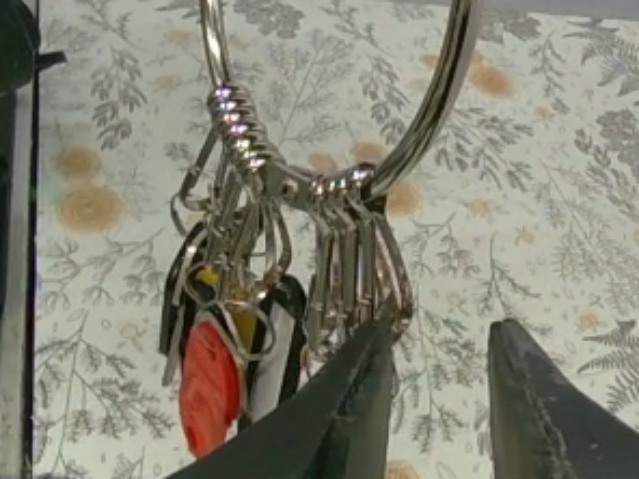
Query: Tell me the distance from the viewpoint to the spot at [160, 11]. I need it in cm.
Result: 69.9
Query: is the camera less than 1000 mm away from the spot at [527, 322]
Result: Yes
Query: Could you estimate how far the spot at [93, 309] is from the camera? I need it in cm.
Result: 50.4
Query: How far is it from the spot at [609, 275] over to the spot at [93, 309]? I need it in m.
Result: 0.347
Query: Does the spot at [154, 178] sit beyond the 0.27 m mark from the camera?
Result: Yes
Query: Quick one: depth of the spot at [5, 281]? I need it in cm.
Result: 50.4
